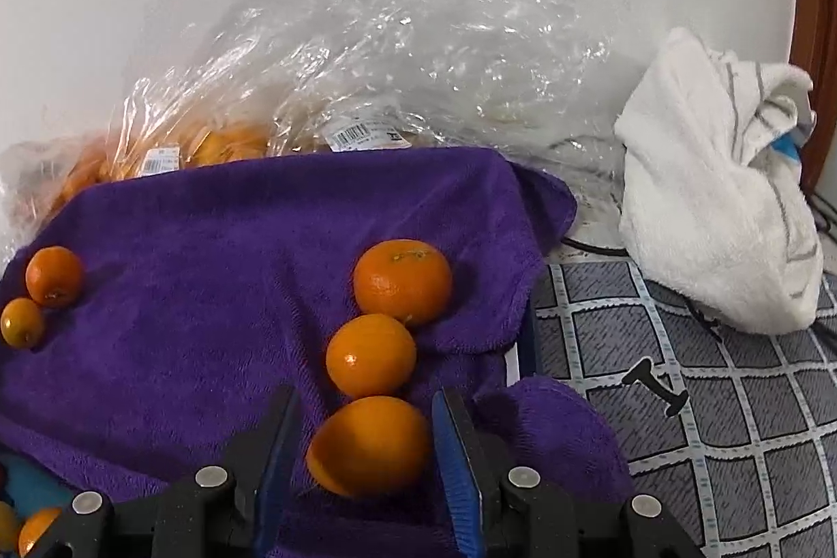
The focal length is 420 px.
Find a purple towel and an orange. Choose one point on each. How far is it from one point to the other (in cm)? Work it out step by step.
Purple towel: pixel (218, 292), depth: about 22.1 cm
Orange: pixel (403, 280), depth: about 16.8 cm
Difference across the image: about 9.5 cm
Depth difference = 22.1 - 16.8 = 5.3 cm
Distance = sqrt(difference across the image^2 + depth difference^2) = sqrt(9.5^2 + 5.3^2) = 10.9 cm
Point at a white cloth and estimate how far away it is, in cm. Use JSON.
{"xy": [718, 222], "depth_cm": 13.3}
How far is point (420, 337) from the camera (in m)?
0.169
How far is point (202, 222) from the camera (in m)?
0.274
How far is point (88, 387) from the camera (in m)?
0.184
